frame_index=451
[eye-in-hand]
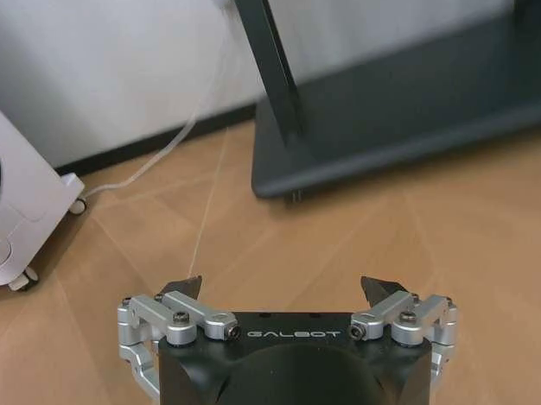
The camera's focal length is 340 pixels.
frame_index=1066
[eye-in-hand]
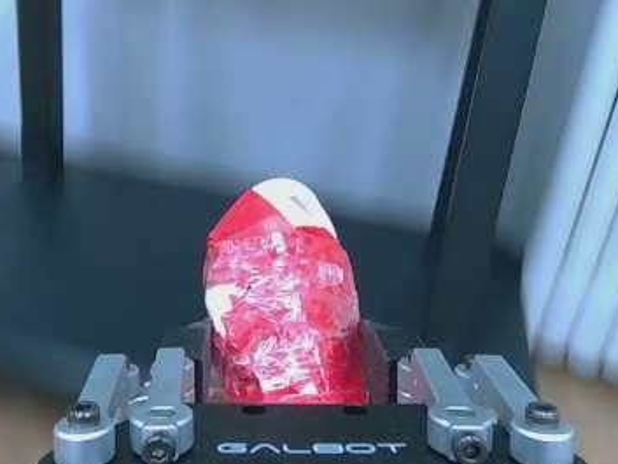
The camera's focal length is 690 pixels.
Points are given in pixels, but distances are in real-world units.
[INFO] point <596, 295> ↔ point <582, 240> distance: 0.057 m
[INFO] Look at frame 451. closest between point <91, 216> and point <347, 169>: point <347, 169>
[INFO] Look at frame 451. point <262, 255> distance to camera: 0.580 m
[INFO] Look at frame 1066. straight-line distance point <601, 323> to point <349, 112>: 0.355 m
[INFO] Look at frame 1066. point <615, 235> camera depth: 0.669 m
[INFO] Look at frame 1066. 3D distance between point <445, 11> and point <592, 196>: 0.254 m
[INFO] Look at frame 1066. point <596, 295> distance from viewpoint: 0.693 m
